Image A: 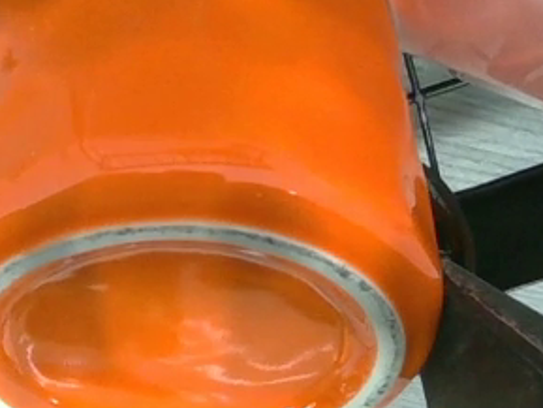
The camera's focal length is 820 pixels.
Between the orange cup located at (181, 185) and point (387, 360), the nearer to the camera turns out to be the orange cup located at (181, 185).
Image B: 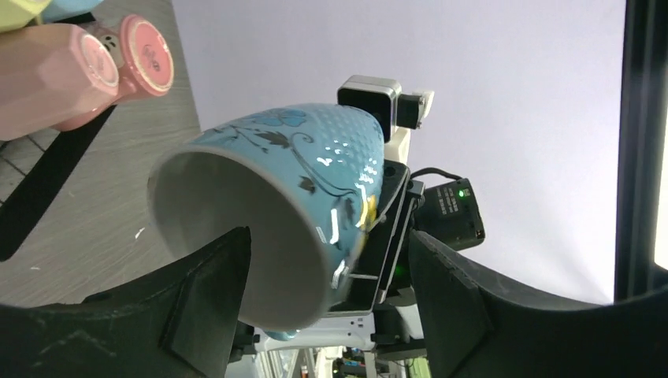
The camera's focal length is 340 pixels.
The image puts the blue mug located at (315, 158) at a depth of 0.114 meters.
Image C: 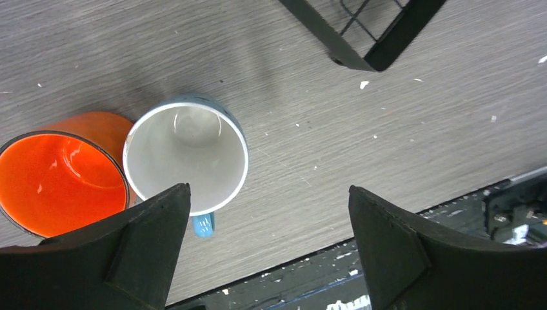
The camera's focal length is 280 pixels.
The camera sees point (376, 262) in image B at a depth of 0.218 meters.
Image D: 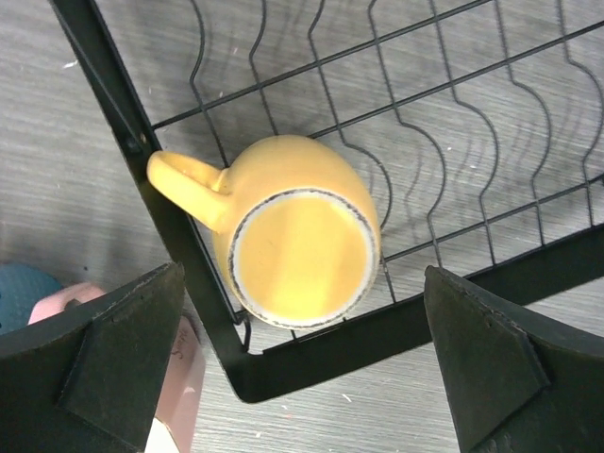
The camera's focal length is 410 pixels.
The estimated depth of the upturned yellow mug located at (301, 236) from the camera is 0.149 meters.
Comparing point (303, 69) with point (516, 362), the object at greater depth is point (303, 69).
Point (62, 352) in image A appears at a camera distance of 0.122 meters.
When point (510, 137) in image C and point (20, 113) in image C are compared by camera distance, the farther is point (510, 137) in image C.
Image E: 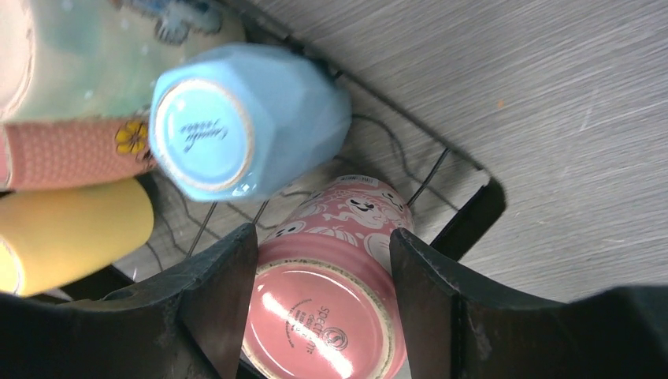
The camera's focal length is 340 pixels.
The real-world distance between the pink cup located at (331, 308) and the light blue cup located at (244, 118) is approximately 0.085 meters.
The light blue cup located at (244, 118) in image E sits 0.135 meters from the camera.
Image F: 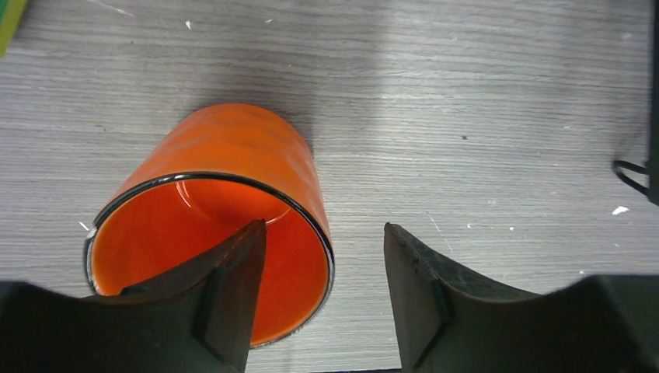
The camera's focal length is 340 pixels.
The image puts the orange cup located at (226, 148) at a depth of 0.113 meters.
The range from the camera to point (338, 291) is 0.258 meters.
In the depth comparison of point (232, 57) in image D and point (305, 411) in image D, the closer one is point (232, 57) in image D.
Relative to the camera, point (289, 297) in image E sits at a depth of 0.146 meters.
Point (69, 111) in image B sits 0.299 meters from the camera.
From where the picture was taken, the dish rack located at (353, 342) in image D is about 0.247 meters away.
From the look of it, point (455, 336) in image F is 0.065 meters from the camera.
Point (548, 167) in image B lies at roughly 0.778 meters from the camera.
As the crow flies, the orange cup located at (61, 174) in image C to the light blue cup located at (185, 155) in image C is 0.112 meters.
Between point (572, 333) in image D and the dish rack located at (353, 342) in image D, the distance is 0.171 meters.
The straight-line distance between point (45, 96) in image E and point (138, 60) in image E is 0.040 meters.
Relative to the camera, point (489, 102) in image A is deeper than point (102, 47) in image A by 0.140 meters.
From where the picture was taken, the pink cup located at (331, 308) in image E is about 0.143 meters away.
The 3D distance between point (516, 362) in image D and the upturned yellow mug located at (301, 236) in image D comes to 0.084 meters.
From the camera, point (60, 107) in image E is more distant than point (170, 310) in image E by 0.072 meters.
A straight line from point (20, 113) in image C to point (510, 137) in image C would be 0.548 meters long.
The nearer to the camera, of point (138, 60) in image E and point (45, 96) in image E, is point (45, 96) in image E.
